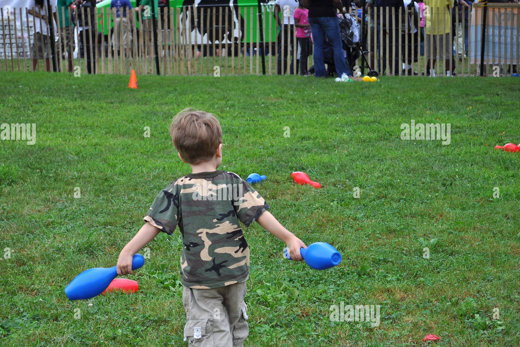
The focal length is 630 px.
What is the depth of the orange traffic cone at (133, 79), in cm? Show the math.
Endpoints: (133, 69), (132, 88)
Actual size ~ 38.9 cm
Size in pixels = sqrt((133 - 132)**2 + (88 - 69)**2) = 19 px
Distance from the camera = focal length * actual size / size in pixels = 630 * 38.9 / 19 = 1289.8 cm
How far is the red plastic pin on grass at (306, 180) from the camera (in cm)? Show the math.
Endpoints: (291, 176), (321, 184)
Actual size ~ 34.9 cm
Size in pixels = sqrt((321 - 291)**2 + (184 - 176)**2) = 31 px
Distance from the camera = focal length * actual size / size in pixels = 630 * 34.9 / 31 = 709.3 cm
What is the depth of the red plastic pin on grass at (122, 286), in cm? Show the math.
Endpoints: (104, 291), (138, 290)
Actual size ~ 25.9 cm
Size in pixels = sqrt((138 - 104)**2 + (291 - 290)**2) = 34 px
Distance from the camera = focal length * actual size / size in pixels = 630 * 25.9 / 34 = 479.9 cm
